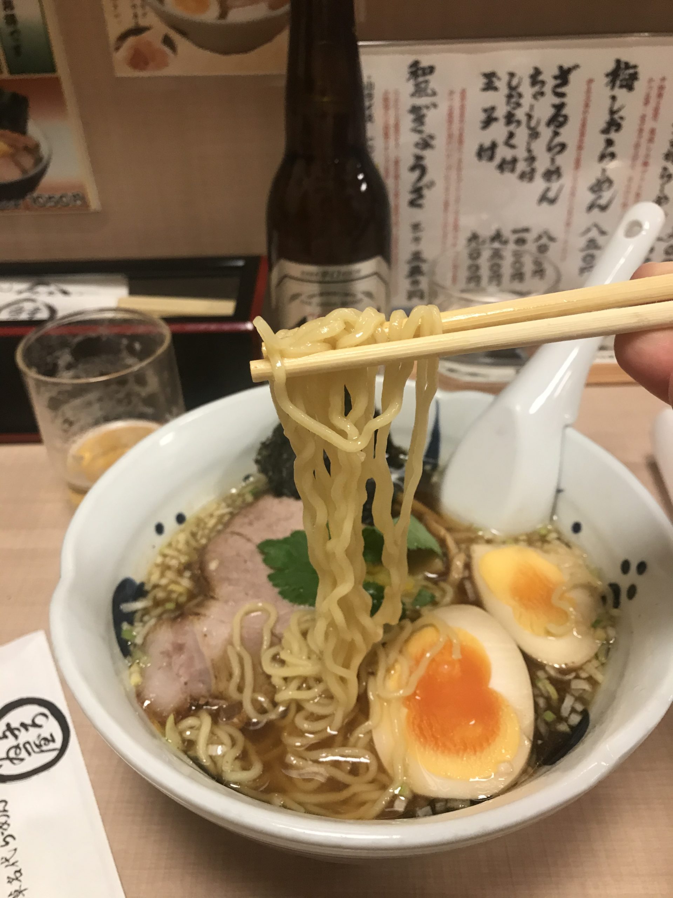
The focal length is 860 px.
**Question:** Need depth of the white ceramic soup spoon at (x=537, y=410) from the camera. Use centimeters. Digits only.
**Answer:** 30.6

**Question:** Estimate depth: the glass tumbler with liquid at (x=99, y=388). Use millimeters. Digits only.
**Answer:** 331

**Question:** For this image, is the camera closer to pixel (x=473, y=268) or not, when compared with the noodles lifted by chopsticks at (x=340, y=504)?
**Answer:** nope

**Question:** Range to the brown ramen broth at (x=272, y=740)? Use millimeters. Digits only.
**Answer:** 264

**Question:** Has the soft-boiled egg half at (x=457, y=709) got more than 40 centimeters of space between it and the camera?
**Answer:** nope

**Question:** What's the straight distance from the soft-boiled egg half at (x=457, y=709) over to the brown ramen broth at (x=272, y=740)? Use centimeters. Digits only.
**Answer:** 5.7

